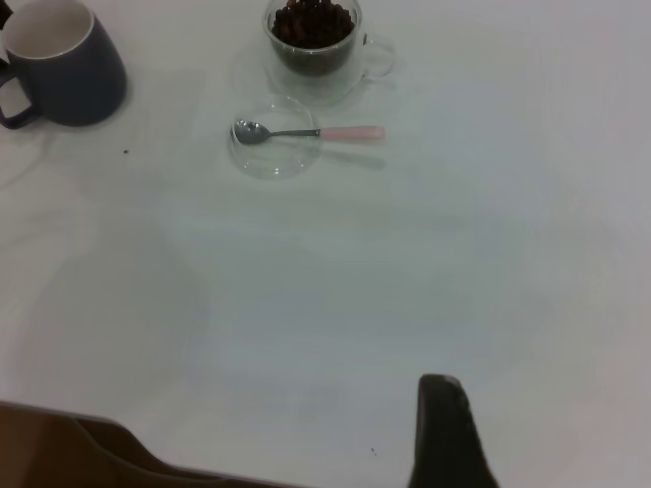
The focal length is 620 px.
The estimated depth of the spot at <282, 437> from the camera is 450 mm.
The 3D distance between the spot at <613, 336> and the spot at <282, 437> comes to 264 mm.
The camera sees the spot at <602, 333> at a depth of 481 mm.
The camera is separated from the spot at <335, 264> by 513 mm.
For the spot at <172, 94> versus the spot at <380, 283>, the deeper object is the spot at <172, 94>.
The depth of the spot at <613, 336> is 480 mm.
